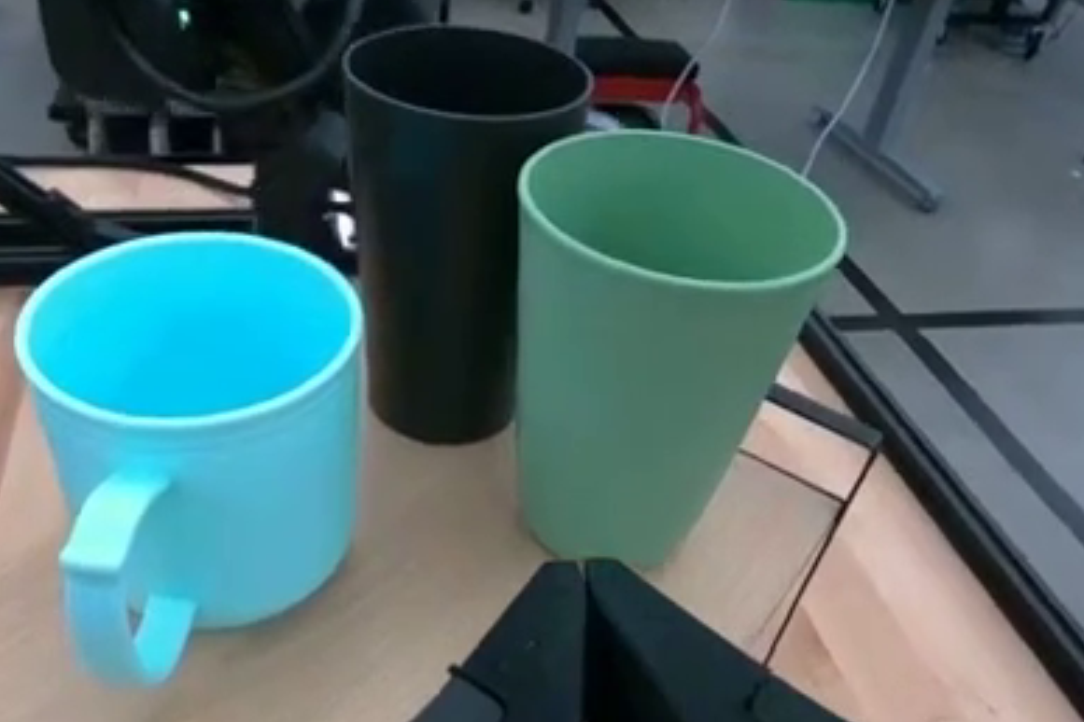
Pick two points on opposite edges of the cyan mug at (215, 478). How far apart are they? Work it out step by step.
Actual size ≈ 11.2 cm
Opposite edges: (171, 236), (242, 621)
Apparent size = √((242 - 171)² + (621 - 236)²) = 391 px
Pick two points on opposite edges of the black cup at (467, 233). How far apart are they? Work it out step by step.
Actual size ≈ 14.2 cm
Opposite edges: (467, 29), (467, 440)
Apparent size = 440 - 29 = 411 px
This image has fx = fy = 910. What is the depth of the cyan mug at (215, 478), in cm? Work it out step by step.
Distance from the camera = focal length × actual size / apparent size = 910 × 11.2 / 391 = 26.1 cm
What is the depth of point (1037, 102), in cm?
364.2
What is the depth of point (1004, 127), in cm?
340.7
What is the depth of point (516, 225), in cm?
27.7
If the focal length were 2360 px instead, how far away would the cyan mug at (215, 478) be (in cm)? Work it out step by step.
Distance from the camera = focal length × actual size / apparent size = 2360 × 11.2 / 391 = 67.6 cm
